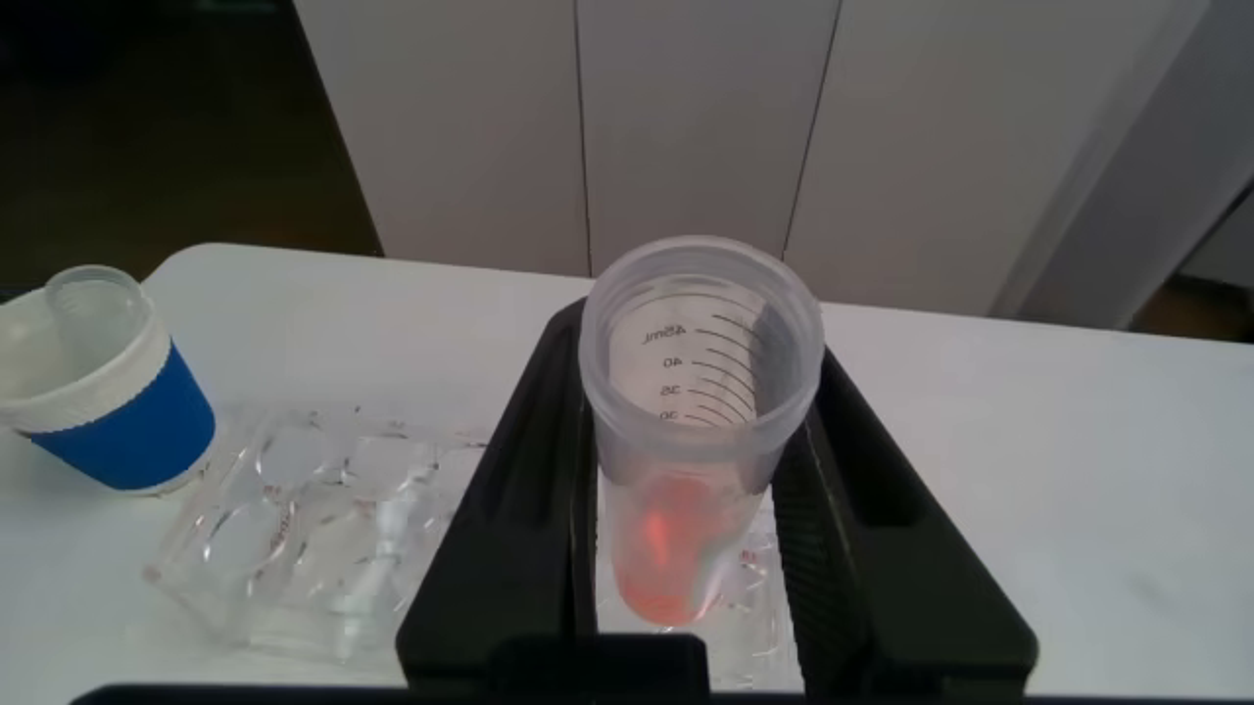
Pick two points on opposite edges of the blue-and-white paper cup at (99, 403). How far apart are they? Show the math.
True span ≈ 10.8 cm
Opposite edges: (37, 290), (149, 493)
Span in pixels = √((149 − 37)² + (493 − 290)²) = 232 px
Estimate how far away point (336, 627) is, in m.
0.277
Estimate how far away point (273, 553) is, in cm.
24.7
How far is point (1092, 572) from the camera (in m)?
0.289
